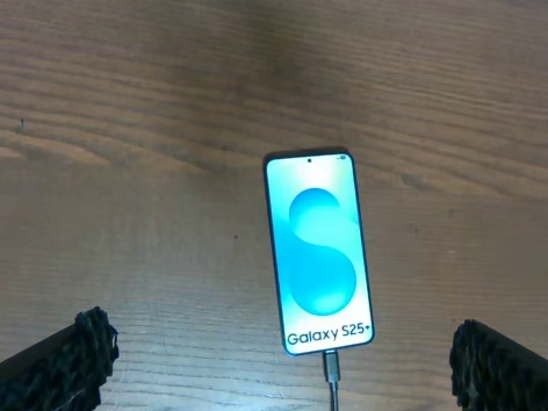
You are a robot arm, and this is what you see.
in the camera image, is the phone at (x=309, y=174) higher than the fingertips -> Yes
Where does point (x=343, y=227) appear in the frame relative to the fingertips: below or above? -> Above
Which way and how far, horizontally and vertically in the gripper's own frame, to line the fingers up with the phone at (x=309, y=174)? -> Right 2.2 cm, down 3.7 cm
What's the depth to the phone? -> 30.6 cm
